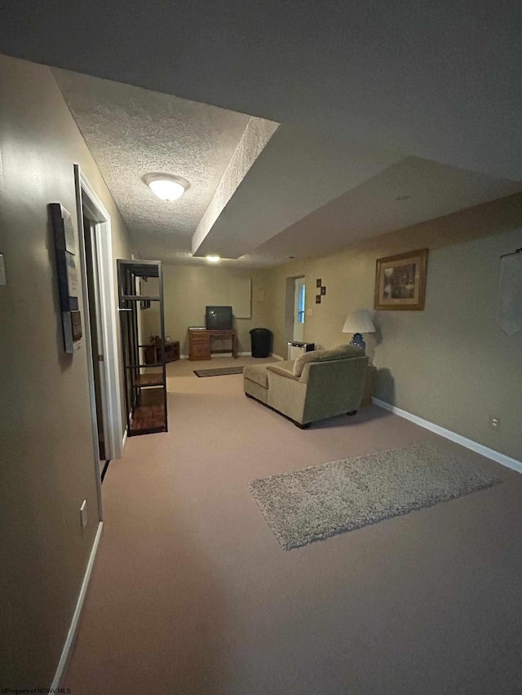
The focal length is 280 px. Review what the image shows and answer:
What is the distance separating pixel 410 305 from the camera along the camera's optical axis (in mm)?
3330

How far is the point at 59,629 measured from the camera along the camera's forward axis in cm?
104

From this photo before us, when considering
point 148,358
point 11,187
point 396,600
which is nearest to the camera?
point 11,187

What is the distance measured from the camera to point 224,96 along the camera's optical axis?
3.42 ft

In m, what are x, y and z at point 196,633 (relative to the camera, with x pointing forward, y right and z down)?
(1.18, -0.27, 1.19)

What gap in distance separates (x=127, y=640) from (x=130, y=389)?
2.52 meters

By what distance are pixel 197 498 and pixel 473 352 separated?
2763mm

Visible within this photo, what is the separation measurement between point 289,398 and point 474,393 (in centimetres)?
179

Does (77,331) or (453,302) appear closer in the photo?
(77,331)

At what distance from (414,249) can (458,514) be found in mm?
2676

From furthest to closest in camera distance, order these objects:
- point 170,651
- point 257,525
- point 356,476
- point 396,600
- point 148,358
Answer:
point 148,358, point 356,476, point 257,525, point 396,600, point 170,651

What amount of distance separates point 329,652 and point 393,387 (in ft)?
9.82

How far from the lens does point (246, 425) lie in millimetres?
3207

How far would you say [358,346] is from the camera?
3518 mm

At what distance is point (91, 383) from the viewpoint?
64.0 inches

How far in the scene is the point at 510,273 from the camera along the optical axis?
7.80 feet

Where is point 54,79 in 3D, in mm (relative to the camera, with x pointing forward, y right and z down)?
(1199, -873, -1133)

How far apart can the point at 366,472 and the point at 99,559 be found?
188cm

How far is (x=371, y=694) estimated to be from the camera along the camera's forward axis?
1006 millimetres

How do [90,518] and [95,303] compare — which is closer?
[90,518]

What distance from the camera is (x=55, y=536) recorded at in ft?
3.46

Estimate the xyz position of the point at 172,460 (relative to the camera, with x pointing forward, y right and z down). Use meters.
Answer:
(2.47, -0.77, 0.99)

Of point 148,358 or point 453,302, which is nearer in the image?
point 453,302
